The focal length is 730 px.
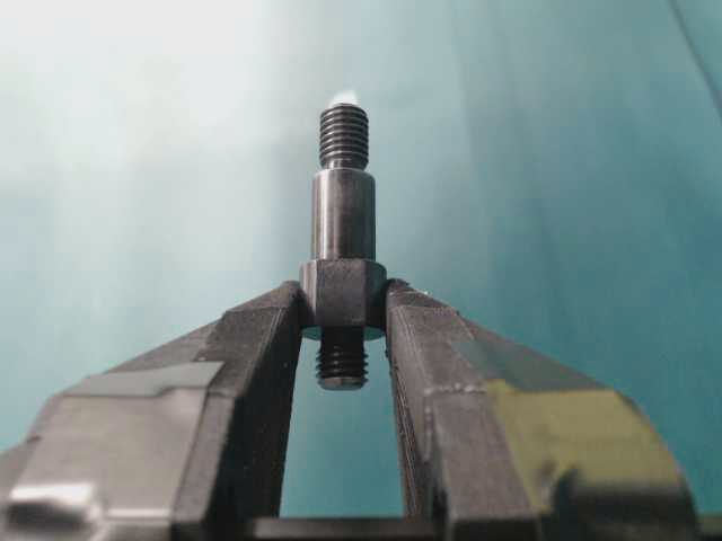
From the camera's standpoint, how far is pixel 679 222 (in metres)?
0.255

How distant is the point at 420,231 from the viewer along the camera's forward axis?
260 mm

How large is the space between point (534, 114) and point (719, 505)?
0.147m

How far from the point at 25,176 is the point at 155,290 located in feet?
0.236

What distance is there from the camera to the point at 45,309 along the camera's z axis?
26.4cm

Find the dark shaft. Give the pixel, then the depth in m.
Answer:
(341, 241), 0.156 m

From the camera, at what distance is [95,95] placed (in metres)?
0.293

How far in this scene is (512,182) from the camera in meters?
0.264

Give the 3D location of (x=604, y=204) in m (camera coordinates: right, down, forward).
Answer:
(0.087, -0.027, 0.259)

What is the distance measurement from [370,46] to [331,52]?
16 mm

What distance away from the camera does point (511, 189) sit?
26.3 centimetres

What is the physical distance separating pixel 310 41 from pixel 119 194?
101mm

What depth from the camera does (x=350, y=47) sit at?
0.300 metres

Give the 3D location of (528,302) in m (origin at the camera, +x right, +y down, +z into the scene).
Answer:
(0.058, 0.007, 0.247)

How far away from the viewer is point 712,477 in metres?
0.225
